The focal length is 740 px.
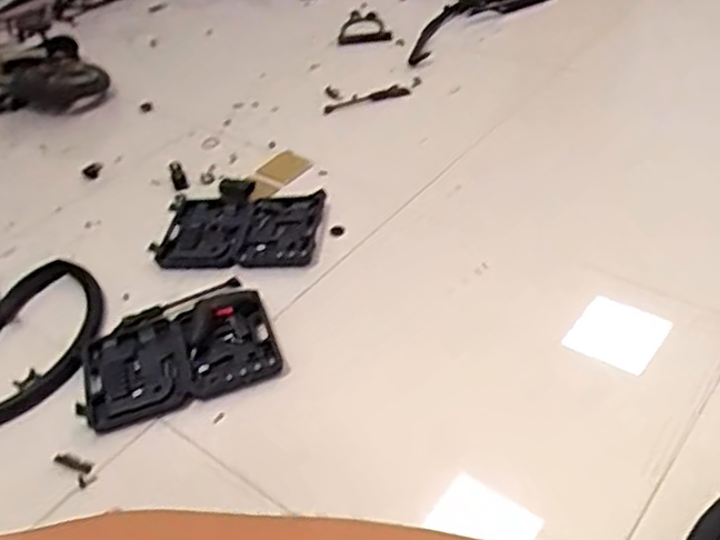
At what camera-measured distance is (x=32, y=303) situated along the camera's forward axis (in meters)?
1.563

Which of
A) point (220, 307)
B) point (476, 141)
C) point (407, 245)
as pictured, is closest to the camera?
point (220, 307)

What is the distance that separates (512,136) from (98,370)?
1.136 metres

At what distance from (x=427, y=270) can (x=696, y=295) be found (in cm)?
56.9

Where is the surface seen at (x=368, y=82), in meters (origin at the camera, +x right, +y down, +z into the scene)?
(0.026, -0.588, 2.321)

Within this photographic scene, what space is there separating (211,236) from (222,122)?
600 millimetres

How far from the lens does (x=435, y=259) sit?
168.2cm

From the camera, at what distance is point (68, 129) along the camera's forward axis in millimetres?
2029

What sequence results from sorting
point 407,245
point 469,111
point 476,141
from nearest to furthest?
1. point 407,245
2. point 476,141
3. point 469,111

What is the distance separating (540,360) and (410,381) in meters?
0.295

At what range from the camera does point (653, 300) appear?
5.178 feet

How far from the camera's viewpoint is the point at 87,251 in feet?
6.031

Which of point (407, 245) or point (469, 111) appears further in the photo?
point (469, 111)

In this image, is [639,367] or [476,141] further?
[476,141]

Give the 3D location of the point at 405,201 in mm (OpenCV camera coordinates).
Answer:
(113, -172, 1860)

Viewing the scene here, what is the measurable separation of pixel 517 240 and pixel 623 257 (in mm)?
231

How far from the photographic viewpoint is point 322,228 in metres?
1.756

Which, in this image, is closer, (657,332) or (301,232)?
(657,332)

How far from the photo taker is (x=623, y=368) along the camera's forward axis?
64.44 inches

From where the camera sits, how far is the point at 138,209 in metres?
1.883

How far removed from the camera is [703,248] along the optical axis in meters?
1.587

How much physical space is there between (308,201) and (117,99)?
2.484 feet

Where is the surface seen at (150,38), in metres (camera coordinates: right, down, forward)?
(-0.730, -0.807, 2.575)
